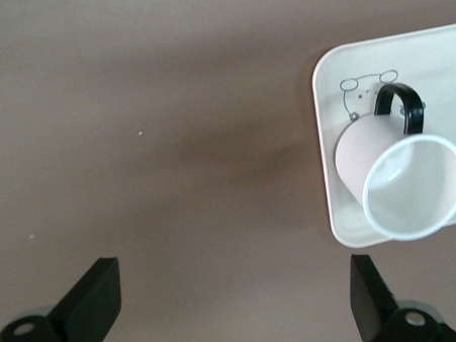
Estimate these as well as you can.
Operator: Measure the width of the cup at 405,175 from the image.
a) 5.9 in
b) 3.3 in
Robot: b)
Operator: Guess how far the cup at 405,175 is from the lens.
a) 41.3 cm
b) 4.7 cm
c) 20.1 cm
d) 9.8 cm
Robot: a)
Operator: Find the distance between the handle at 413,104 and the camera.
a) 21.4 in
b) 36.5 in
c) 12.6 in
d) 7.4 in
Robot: c)
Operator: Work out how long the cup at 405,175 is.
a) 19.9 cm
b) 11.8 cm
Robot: b)
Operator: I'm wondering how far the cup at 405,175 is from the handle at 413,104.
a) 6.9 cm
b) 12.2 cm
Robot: b)
